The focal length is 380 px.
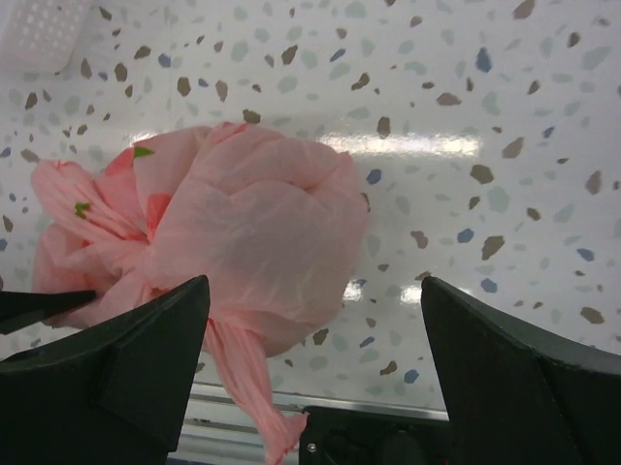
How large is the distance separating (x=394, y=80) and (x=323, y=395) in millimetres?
314

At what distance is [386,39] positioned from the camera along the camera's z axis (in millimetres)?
345

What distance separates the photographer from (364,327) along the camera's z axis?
37.4 centimetres

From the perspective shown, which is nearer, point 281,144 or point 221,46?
point 281,144

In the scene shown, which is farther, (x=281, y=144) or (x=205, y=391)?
(x=205, y=391)

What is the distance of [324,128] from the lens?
0.362m

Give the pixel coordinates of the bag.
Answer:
[253, 223]

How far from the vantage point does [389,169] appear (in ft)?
1.169

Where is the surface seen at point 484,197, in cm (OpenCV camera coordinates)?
(15.1, -3.8, 34.5)

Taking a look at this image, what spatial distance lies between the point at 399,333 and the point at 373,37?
279 millimetres

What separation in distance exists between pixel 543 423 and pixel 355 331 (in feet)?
1.004

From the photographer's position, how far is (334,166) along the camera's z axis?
311 millimetres

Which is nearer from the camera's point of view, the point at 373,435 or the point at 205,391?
the point at 373,435

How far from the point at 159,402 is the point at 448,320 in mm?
92

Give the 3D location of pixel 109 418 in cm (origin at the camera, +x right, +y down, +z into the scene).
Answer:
(-4.7, 4.0, 8.5)

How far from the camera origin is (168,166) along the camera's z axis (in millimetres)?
306

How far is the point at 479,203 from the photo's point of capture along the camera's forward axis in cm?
34.7

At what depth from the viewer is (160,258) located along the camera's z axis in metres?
0.256
